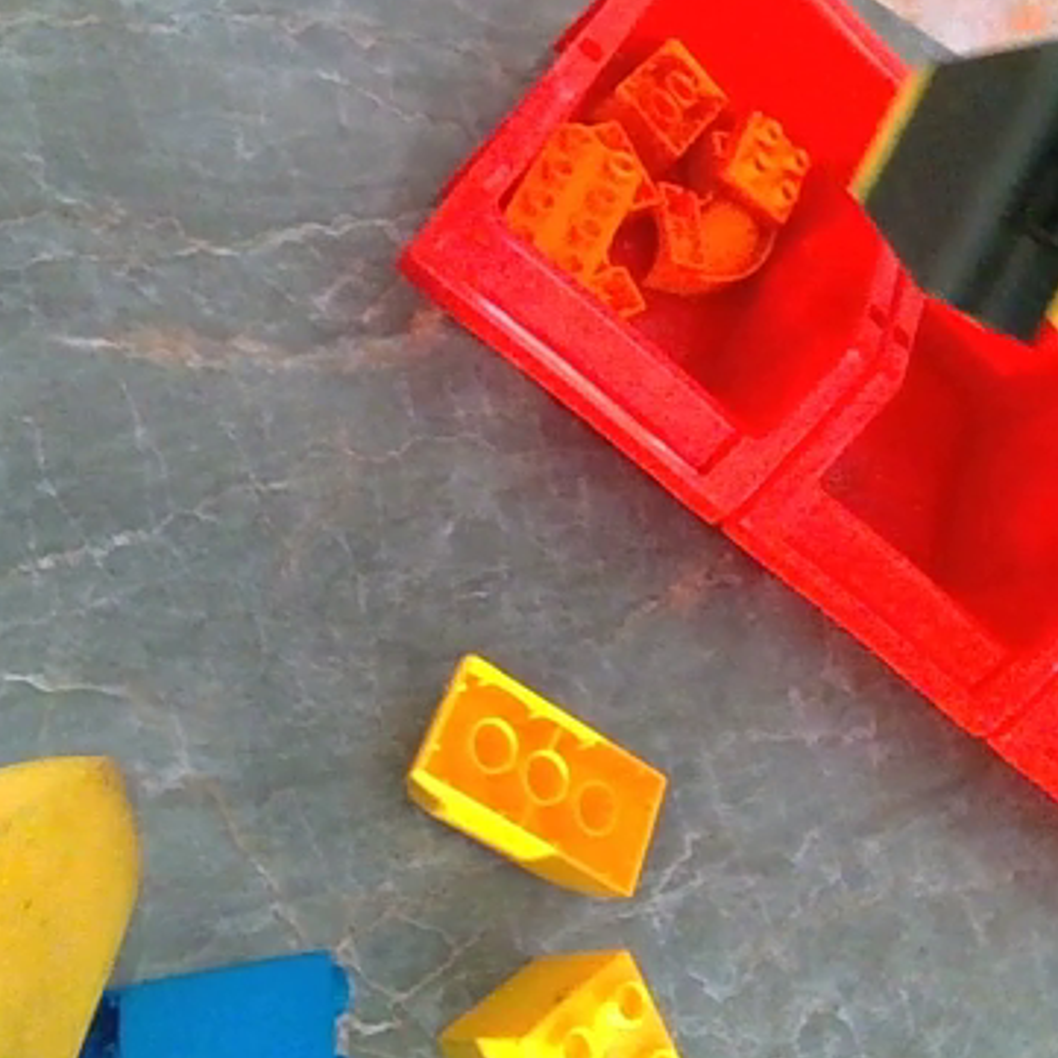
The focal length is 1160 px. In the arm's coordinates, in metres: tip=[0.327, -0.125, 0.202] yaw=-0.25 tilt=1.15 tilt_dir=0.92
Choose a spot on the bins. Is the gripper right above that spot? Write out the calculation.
Bins: pixel (602, 382)
Spot straight below the gripper: (53, 966)
Error right in the image ≈ 0.096 m
Error up in the image ≈ 0.149 m
Image right, in the arm's axes = (cos(yaw), sin(yaw)) = (cos(-0.25), sin(-0.25)) = (0.969, -0.247)
Image up, in the arm's axes = (-sin(yaw), cos(yaw)) = (0.247, 0.969)
Move = error right × image right + error up × image up = 0.096 × (0.969, -0.247) + 0.149 × (0.247, 0.969) = (0.130, 0.121) m
New position = tip + move = (0.327, -0.125) + (0.130, 0.121) = (0.457, -0.004) m
Length of the move = √(0.130² + 0.121²) = 0.178 m
Lined up (within 0.02 m)? 0.178 ≥ 0.02, so no
